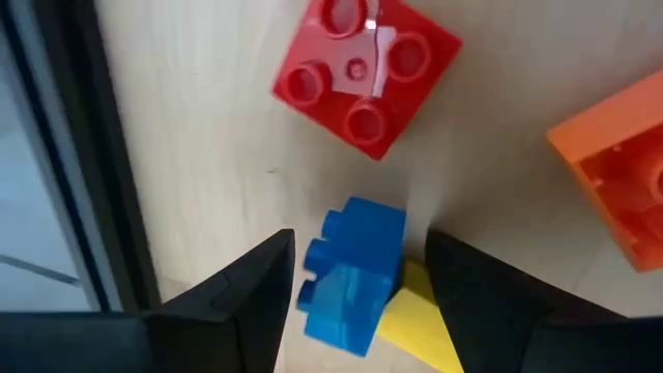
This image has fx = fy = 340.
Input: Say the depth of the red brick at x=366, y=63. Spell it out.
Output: Three inches.
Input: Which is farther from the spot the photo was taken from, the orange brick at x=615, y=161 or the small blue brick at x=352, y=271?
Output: The small blue brick.
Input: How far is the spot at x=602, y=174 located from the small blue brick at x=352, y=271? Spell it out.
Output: Two inches.
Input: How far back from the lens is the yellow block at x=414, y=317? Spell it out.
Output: Four inches.
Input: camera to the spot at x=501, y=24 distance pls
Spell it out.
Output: Three inches.
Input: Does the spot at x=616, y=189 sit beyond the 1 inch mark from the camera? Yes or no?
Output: Yes.
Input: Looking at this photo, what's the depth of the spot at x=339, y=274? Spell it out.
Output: Three inches.
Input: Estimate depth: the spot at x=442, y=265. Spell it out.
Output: Four inches.
